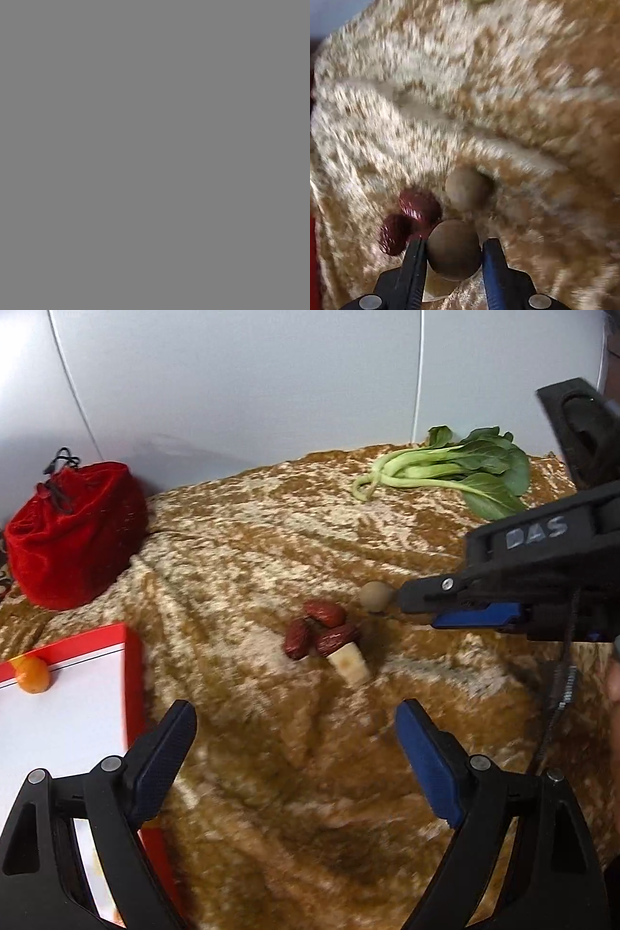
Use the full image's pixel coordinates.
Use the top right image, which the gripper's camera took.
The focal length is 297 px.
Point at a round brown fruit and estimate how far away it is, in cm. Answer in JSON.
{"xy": [455, 249], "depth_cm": 11.0}
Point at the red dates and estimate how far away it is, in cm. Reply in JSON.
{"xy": [413, 213], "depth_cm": 16.8}
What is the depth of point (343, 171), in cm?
23.3
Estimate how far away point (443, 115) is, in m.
0.17
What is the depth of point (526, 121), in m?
0.14
